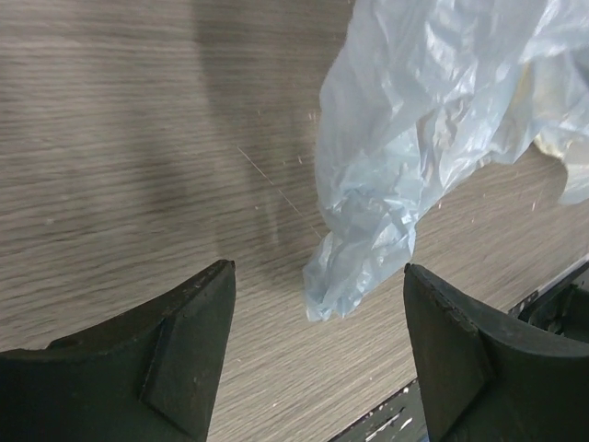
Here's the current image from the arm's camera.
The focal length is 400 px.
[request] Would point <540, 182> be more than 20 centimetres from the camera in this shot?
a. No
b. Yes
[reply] b
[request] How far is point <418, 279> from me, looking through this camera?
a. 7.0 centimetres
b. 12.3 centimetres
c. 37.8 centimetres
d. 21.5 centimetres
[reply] b
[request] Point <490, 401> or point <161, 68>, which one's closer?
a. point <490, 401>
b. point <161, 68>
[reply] a
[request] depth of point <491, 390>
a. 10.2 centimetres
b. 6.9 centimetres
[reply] b
